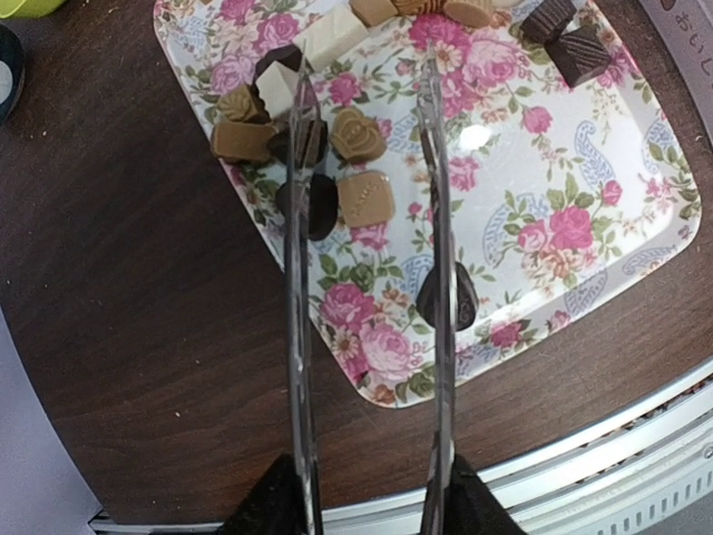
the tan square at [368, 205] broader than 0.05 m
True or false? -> False.
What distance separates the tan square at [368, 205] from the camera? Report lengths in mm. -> The depth is 175 mm.
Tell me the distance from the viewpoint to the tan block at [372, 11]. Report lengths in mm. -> Estimated at 152 mm.
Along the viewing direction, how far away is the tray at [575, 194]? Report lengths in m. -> Estimated at 0.166 m.
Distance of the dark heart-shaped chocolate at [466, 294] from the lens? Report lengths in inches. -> Approximately 6.7 in.
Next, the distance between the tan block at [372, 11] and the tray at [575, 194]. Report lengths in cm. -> Straight line: 13.6 cm.
